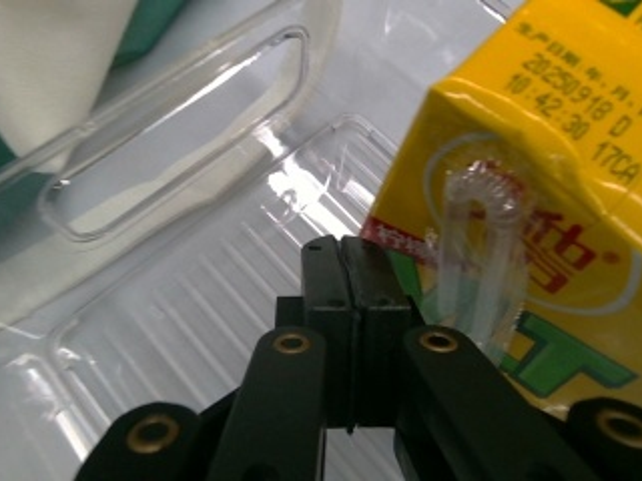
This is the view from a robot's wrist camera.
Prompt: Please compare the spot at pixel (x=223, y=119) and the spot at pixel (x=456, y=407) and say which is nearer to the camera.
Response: the spot at pixel (x=456, y=407)

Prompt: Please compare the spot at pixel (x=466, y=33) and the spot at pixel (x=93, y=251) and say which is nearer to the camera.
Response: the spot at pixel (x=93, y=251)

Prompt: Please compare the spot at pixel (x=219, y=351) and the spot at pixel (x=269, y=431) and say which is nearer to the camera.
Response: the spot at pixel (x=269, y=431)

